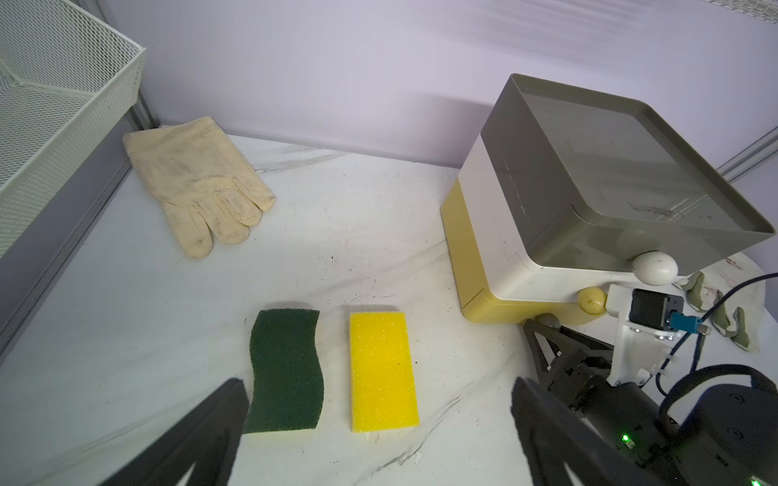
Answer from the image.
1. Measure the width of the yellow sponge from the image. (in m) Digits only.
0.068
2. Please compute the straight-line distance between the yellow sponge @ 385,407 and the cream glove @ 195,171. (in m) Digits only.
0.402
